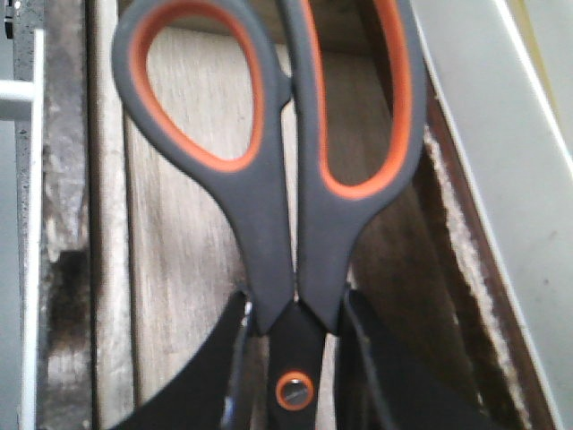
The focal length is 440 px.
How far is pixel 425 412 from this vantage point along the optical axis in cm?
6.4

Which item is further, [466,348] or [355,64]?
[355,64]

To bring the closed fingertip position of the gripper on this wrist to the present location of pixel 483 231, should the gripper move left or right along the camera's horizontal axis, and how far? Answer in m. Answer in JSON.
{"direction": "right", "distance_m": 0.047}

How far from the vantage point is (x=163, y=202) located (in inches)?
6.75

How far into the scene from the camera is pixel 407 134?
105 mm

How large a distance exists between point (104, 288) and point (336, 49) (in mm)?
165

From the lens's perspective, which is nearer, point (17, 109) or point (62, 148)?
point (62, 148)

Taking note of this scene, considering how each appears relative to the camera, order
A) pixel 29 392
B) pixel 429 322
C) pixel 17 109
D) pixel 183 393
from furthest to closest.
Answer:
1. pixel 429 322
2. pixel 17 109
3. pixel 29 392
4. pixel 183 393

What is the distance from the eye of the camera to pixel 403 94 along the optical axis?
104 millimetres

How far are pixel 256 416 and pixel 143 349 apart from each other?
49 millimetres

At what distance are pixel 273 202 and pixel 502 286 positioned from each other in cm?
5.8

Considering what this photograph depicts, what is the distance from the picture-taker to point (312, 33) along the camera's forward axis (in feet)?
0.334

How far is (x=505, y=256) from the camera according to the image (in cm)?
10.5

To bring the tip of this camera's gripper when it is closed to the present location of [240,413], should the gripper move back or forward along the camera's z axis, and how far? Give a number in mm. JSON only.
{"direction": "back", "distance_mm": 28}

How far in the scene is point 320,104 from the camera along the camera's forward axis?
10.6 cm

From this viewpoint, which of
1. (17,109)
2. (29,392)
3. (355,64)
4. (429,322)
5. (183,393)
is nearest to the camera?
(183,393)

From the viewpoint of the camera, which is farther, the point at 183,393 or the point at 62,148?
the point at 62,148

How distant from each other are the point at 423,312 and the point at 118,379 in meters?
0.132

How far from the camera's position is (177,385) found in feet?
0.242

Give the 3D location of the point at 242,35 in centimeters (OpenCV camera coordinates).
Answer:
(-1.1, -3.9, 10.2)

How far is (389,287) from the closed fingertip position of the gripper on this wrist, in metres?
0.088

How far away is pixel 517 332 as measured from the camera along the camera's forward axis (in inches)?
4.02

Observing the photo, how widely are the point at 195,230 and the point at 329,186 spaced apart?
0.082m

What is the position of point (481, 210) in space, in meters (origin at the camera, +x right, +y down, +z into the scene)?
(0.048, 0.001, 0.110)

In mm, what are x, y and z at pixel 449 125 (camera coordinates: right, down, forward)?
(43, -21, 118)

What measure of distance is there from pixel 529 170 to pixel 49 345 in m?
0.115

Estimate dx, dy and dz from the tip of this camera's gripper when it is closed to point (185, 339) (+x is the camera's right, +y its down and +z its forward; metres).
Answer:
(-0.038, 0.016, 0.040)
